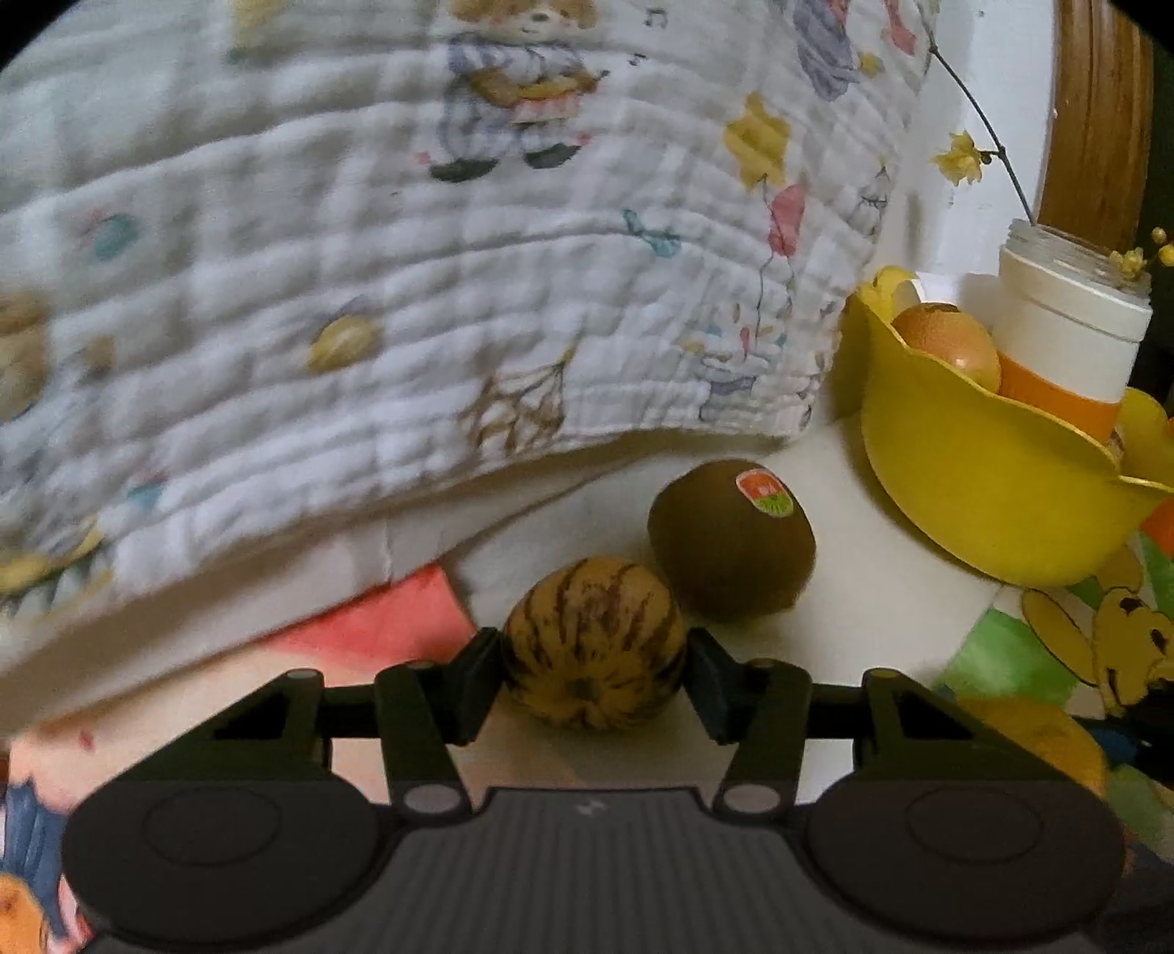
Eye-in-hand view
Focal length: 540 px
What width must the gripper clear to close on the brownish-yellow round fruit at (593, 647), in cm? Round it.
About 5 cm.
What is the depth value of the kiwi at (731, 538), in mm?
About 175 mm.
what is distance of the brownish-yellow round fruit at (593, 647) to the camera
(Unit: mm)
About 129 mm.
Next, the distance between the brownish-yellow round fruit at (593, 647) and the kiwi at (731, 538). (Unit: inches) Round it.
About 3 in.
